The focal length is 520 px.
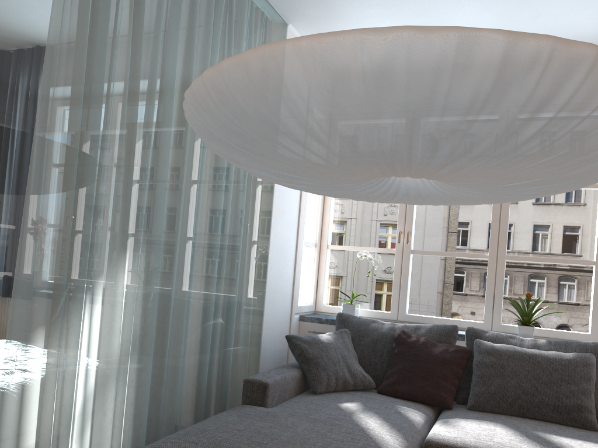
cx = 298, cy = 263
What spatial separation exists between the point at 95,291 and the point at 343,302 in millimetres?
62178

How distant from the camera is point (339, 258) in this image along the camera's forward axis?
212ft

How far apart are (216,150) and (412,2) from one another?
2040 mm

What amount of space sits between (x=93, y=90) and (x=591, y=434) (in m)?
2.82

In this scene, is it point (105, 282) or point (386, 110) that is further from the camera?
point (105, 282)

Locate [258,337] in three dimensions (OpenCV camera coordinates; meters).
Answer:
(-0.26, 0.49, 3.37)

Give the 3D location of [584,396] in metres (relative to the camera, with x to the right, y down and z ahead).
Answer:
(1.54, 0.72, 2.78)

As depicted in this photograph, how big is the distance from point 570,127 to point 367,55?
19.2 inches

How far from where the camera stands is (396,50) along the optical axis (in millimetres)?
1008

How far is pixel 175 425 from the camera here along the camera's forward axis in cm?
258

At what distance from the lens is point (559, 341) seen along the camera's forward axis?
10.2ft

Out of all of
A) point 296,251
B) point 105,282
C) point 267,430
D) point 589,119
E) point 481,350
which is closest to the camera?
point 589,119

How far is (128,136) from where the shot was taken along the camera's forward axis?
214 centimetres

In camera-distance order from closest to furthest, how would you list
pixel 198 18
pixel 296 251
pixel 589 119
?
1. pixel 589 119
2. pixel 198 18
3. pixel 296 251

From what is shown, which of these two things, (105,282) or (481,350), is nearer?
(105,282)

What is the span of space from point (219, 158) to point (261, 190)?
53 cm

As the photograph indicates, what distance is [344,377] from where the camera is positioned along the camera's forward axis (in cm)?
312

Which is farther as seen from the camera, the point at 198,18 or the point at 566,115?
the point at 198,18

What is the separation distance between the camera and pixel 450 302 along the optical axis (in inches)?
2263

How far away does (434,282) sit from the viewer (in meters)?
58.7

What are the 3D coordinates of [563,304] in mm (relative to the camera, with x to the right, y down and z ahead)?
(26524, 4161, 51835)

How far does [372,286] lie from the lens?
62.3m

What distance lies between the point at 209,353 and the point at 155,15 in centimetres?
169
